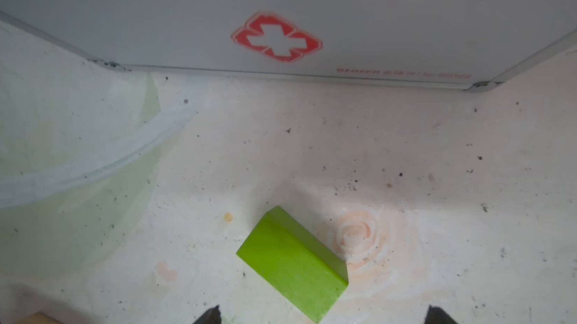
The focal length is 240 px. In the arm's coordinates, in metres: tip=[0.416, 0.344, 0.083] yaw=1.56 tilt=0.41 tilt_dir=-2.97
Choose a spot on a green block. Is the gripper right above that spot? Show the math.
Green block: pixel (292, 267)
Going straight down, the gripper lands at: (326, 276)
Gap right in the picture ≈ -0.020 m
Gap up in the picture ≈ 0.005 m
Picture right, in the arm's axes = (cos(yaw), sin(yaw)) = (cos(1.56), sin(1.56)) = (0.011, 1.000)
Picture up, in the arm's axes = (-sin(yaw), cos(yaw)) = (-1.000, 0.011)
Move = gap right × picture right + gap up × picture up = -0.020 × (0.011, 1.000) + 0.005 × (-1.000, 0.011) = (-0.005, -0.020) m
Target = tip + move = (0.416, 0.344) + (-0.005, -0.020) = (0.411, 0.324) m
Length of the move = √((-0.005)² + (-0.020)²) = 0.021 m
Lined up (within 0.02 m)? 0.021 ≥ 0.02, so no
